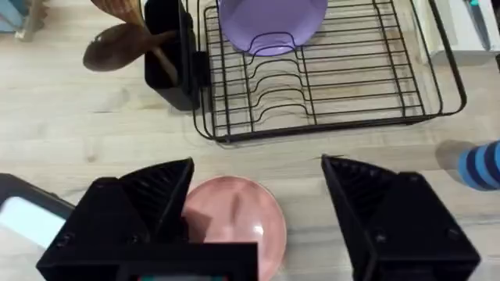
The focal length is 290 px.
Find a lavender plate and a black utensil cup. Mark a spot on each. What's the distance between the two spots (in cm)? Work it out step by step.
Lavender plate: at (268, 26), depth ≈ 49.3 cm
Black utensil cup: at (167, 18), depth ≈ 46.0 cm
Offset across the image ≈ 16.4 cm
Depth offset = 49.3 - 46.0 = 3.3 cm
Total distance = √(offset across the image² + depth offset²) = √(16.4² + 3.3²) = 16.7 cm
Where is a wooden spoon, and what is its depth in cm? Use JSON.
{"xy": [122, 43], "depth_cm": 29.6}
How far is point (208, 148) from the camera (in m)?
0.49
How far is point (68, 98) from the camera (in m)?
0.51
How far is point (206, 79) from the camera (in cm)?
48.7
